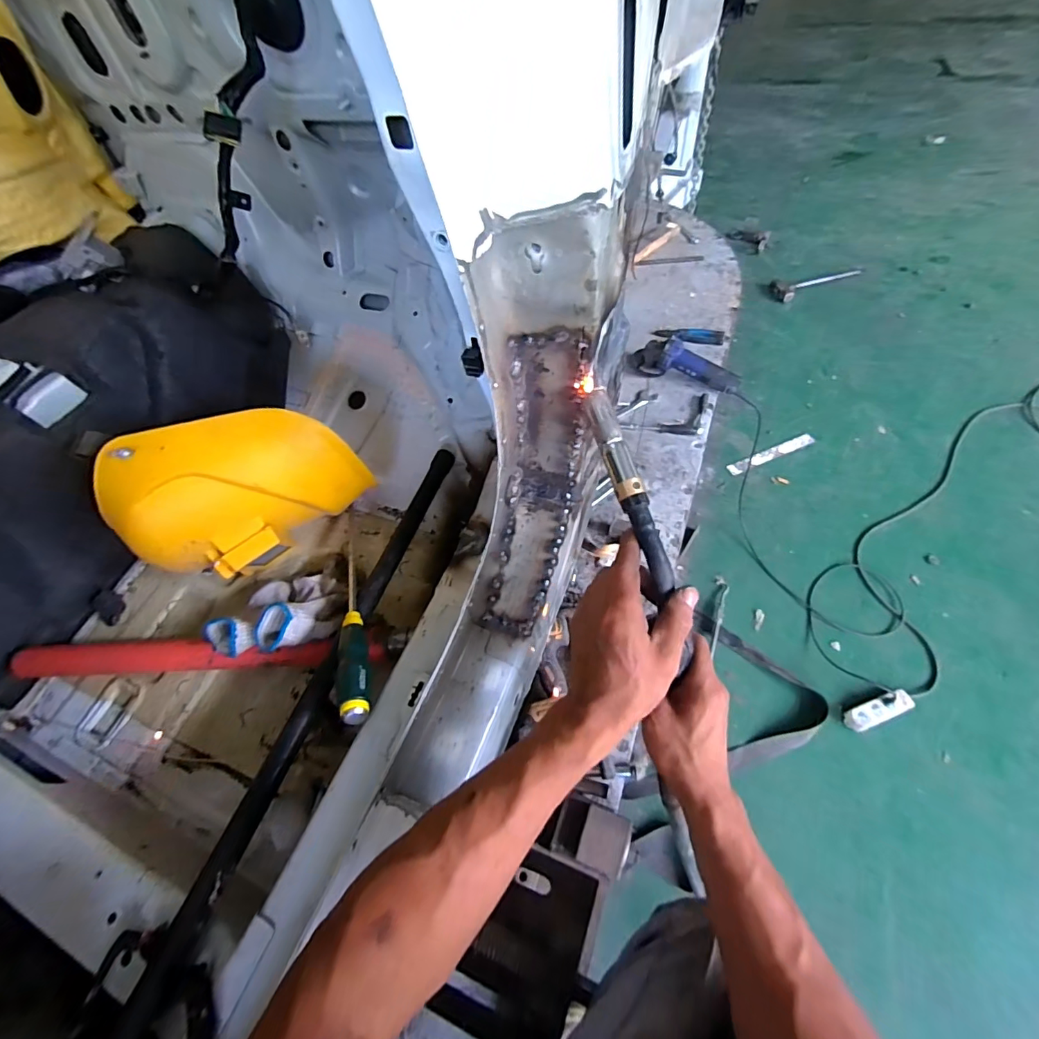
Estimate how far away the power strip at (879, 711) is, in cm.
126.1
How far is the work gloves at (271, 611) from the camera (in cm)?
57.5
